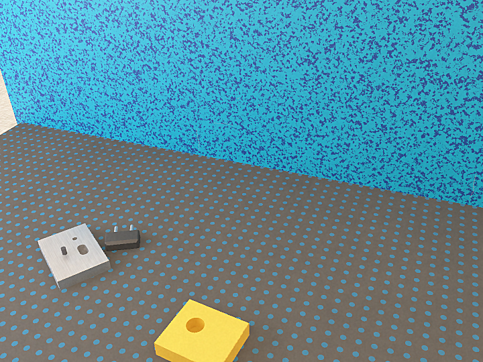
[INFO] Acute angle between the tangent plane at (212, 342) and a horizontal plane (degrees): 0 deg
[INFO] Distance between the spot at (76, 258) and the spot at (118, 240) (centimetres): 5.0 cm
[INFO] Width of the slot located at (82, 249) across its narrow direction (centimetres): 1.0 cm
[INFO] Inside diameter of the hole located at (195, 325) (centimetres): 1.8 cm
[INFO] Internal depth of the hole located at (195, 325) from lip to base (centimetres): 1.3 cm
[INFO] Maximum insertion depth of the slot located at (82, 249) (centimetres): 0.9 cm
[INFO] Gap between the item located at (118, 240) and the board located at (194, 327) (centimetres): 11.7 cm
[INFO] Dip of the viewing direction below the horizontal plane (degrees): 33 deg
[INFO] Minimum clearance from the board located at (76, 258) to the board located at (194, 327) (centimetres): 11.3 cm
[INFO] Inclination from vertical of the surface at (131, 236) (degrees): 88 deg
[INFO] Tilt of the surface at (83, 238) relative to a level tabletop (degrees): 0 deg
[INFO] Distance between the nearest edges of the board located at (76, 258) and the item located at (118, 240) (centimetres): 0.6 cm
